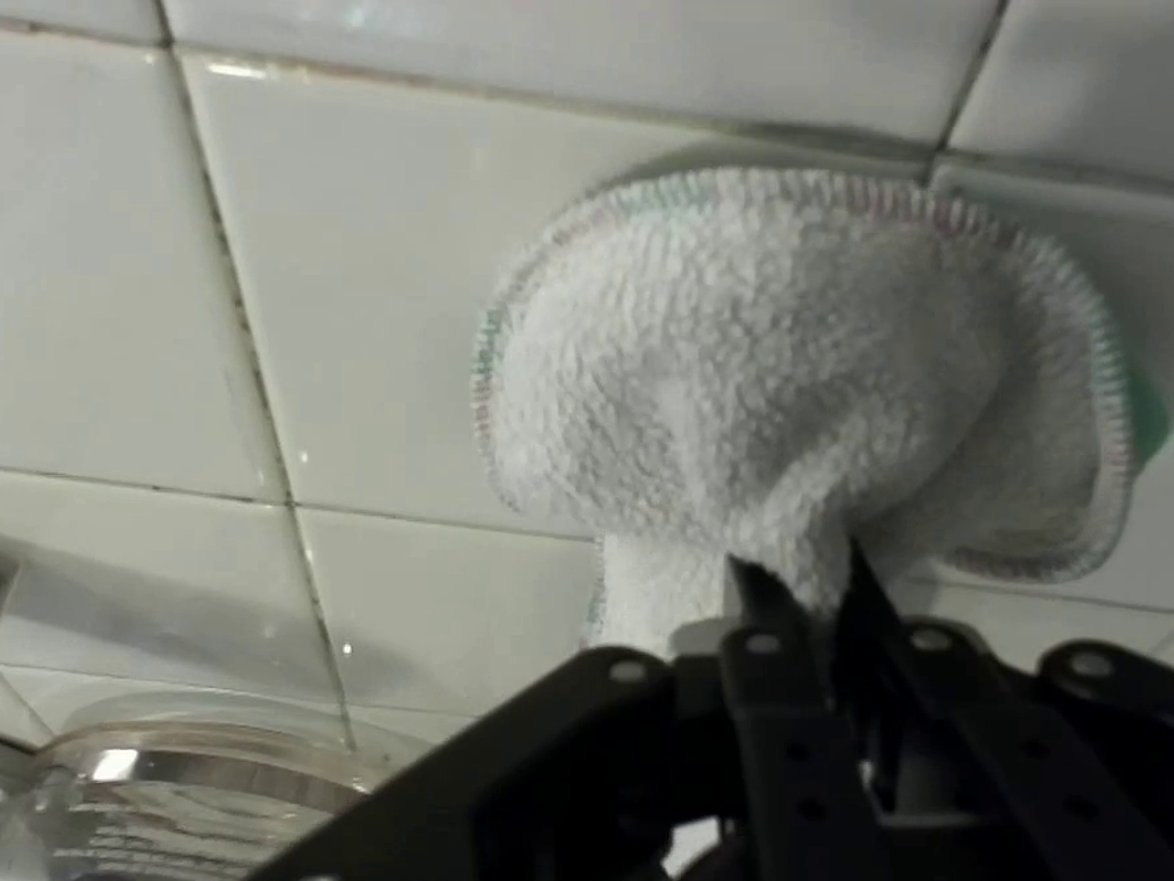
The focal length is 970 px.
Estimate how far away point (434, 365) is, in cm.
18.4
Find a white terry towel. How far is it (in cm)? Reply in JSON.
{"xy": [743, 359], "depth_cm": 13.8}
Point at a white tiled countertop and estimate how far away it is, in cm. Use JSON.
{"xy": [405, 250], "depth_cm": 16.3}
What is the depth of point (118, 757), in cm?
30.5
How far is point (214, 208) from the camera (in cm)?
15.9
